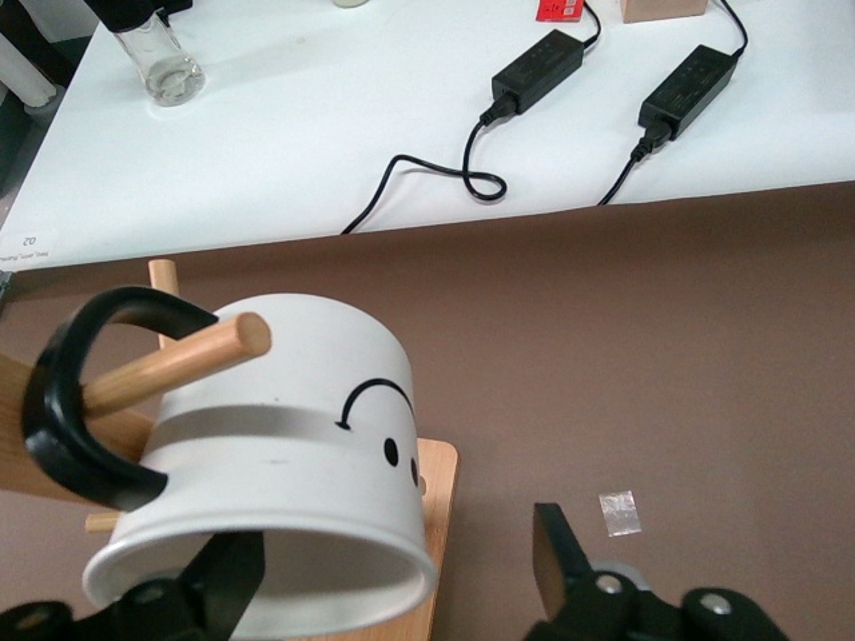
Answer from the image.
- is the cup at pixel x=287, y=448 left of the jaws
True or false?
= True
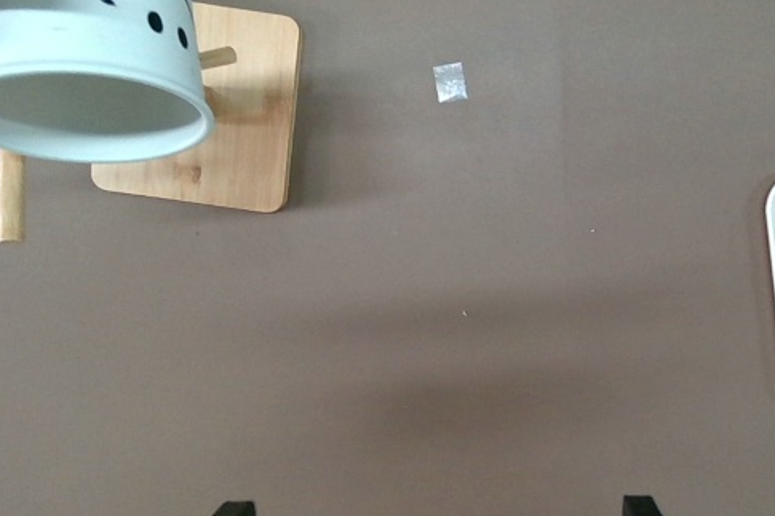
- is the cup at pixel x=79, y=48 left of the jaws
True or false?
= True
